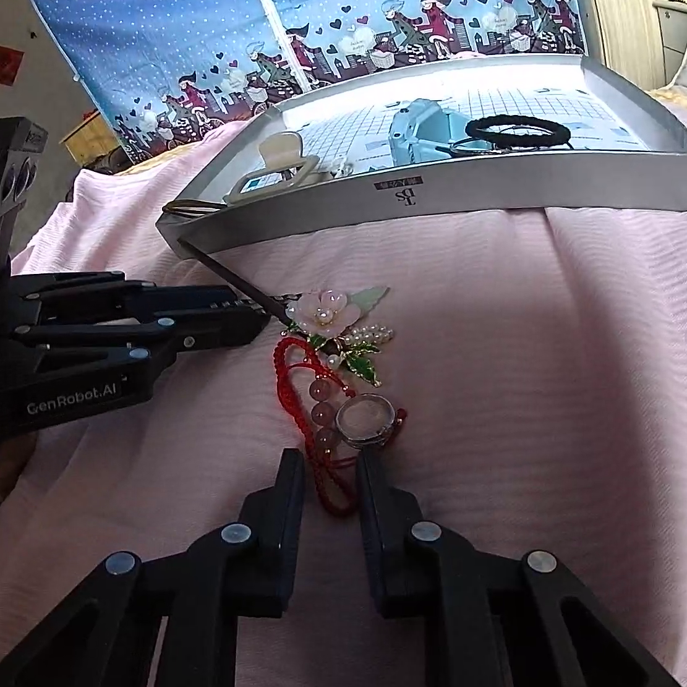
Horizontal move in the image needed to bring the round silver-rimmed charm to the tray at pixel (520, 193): right.
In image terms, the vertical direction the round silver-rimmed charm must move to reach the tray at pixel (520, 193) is up.
